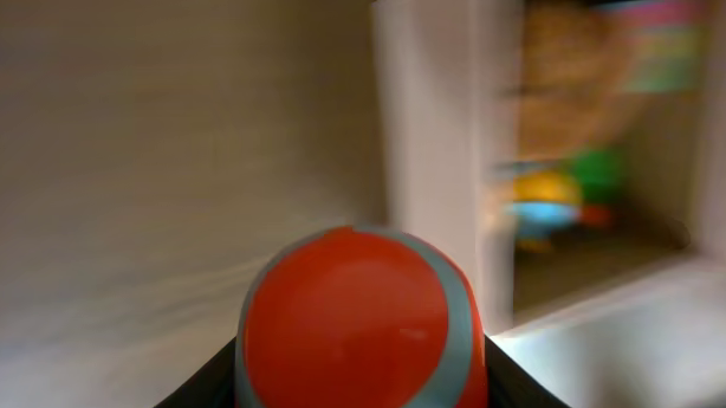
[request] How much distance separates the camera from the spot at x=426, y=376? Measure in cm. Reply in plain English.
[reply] Maybe 6.1cm.
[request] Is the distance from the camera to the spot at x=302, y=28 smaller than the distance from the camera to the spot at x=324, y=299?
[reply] No
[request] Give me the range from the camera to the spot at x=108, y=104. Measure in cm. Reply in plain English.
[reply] Depth: 20.8cm.
